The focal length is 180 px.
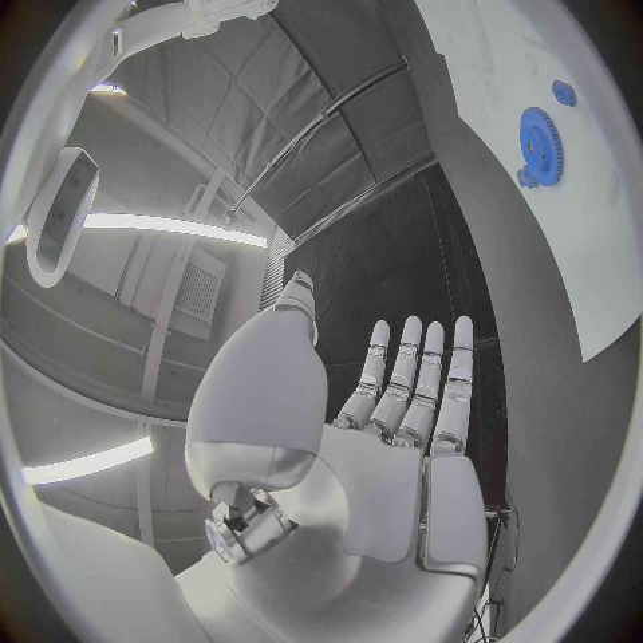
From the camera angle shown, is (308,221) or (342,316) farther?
(308,221)

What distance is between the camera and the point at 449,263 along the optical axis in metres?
0.65

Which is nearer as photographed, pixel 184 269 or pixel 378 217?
pixel 378 217

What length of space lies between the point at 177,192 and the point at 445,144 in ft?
9.35

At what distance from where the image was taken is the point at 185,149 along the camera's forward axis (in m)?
1.72

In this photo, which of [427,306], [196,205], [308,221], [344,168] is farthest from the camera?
[196,205]

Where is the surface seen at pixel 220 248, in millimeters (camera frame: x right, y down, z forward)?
(-1344, -764, 2084)

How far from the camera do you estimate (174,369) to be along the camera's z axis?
5.070 feet

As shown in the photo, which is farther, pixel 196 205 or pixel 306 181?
pixel 196 205

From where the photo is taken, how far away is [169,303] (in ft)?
5.00

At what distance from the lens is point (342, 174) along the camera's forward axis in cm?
100.8

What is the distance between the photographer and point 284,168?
101.2 centimetres

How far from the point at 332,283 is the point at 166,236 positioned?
191.5 centimetres

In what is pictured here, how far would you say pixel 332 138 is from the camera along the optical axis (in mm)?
840

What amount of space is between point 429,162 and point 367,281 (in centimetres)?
68.6

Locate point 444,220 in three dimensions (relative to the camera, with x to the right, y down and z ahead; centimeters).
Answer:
(54.7, -37.1, 68.0)

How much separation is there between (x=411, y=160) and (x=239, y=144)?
1.10 m

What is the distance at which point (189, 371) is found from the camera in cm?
168.3

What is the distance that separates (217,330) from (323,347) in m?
1.74

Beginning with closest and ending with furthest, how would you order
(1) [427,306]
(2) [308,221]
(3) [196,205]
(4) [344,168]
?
(1) [427,306]
(4) [344,168]
(2) [308,221]
(3) [196,205]

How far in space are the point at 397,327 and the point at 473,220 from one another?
437 millimetres

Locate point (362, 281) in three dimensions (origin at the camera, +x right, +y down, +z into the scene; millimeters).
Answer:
(175, -146, 817)

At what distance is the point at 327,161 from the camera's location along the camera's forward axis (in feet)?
3.13
